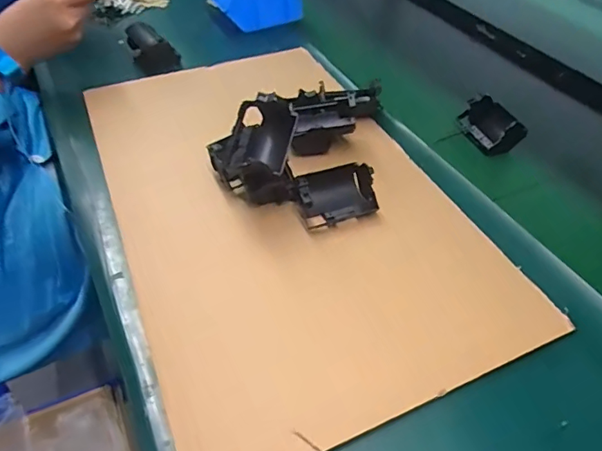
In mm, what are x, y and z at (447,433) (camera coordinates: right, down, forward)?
(98, 138, 319)

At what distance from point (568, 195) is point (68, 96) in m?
0.61

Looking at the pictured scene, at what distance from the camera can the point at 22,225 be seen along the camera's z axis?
67.2 centimetres

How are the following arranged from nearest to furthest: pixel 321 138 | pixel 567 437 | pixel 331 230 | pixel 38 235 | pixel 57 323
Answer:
1. pixel 567 437
2. pixel 331 230
3. pixel 321 138
4. pixel 38 235
5. pixel 57 323

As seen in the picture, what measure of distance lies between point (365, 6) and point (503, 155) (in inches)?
43.62

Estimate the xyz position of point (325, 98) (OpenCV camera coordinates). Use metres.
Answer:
(0.029, -0.148, 0.559)

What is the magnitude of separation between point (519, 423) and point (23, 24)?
2.086ft

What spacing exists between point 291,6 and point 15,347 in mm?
681

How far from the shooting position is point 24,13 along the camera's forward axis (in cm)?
55.3

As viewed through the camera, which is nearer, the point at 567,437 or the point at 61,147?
the point at 567,437

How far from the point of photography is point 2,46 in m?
0.58

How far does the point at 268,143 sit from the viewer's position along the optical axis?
1.455 feet

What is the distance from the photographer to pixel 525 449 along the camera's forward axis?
31.0 cm

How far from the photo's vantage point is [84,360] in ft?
3.49

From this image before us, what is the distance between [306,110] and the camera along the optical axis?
534mm

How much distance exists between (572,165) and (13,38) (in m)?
0.66

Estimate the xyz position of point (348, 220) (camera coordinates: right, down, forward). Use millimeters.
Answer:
(44, -5, 447)

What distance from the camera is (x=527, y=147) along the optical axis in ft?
1.79

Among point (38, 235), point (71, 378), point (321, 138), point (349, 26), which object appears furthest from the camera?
point (349, 26)

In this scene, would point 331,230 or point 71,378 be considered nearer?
point 331,230

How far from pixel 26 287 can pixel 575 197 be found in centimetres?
74.4

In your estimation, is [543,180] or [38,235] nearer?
[543,180]

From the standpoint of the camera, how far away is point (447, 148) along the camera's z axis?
583 millimetres
